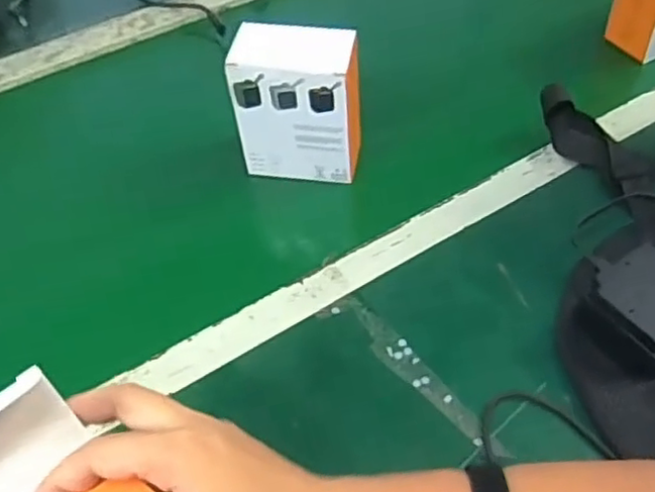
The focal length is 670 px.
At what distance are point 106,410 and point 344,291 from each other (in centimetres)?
23.9

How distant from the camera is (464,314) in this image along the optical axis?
51.9 cm

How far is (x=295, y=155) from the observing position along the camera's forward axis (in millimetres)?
630

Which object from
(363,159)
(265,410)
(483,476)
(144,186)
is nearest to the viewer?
(483,476)

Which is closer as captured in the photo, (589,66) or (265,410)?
(265,410)

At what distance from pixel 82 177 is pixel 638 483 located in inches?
32.17

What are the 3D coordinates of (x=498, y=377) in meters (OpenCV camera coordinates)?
(0.129, 0.099, 0.478)

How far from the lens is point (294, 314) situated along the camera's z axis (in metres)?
0.53

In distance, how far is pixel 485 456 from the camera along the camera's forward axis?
433 mm

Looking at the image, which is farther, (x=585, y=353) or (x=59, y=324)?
(x=59, y=324)

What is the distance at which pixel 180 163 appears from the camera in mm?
993

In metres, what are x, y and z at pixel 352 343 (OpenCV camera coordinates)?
(0.021, 0.077, 0.505)

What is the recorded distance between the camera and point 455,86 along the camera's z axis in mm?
746

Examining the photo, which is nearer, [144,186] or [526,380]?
[526,380]

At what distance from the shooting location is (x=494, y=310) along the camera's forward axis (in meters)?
0.52

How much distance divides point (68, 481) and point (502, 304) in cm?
34.1

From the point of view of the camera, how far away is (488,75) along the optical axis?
0.76m

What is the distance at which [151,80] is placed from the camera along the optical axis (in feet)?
2.99

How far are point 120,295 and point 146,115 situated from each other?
26.4cm

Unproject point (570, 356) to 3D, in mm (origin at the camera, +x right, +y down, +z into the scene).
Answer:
(184, 84, 478)

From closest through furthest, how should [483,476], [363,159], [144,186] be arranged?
[483,476], [363,159], [144,186]

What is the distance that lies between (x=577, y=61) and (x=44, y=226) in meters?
0.71

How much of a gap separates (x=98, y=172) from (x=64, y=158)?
0.04 metres
